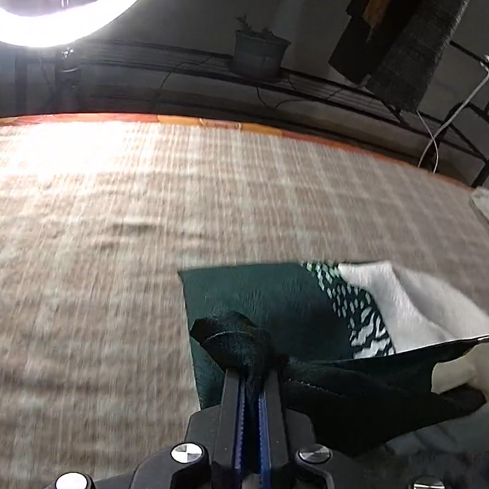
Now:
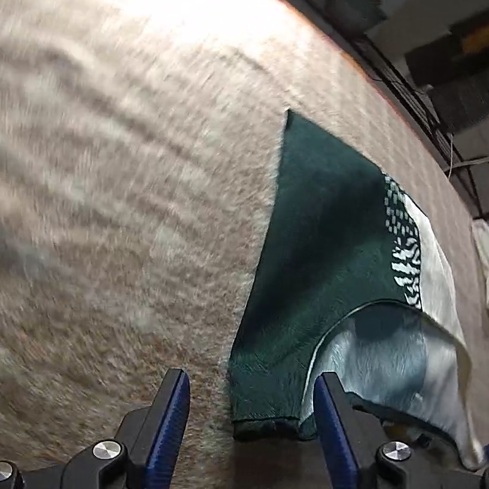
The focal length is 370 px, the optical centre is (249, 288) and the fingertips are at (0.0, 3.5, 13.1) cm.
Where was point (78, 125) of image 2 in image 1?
[2, 412]
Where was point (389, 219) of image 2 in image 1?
[334, 301]
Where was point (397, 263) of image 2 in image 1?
[359, 351]
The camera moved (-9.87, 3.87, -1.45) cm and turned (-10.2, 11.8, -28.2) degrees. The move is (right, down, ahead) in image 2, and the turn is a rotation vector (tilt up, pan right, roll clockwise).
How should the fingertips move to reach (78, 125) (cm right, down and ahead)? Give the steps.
In image 1: (2, 412)
Lens distortion: too large to triangulate
Depth by eye ≈ 14.9 cm
Right of the camera ≈ -8.1 cm
Down from the camera ≈ -7.7 cm
Offset = (right, down, depth) − fingertips = (-8.1, -7.7, 14.9) − (0.0, 3.5, 13.1) = (-8.1, -11.2, 1.8) cm
Is that point where the fingertips would close? no
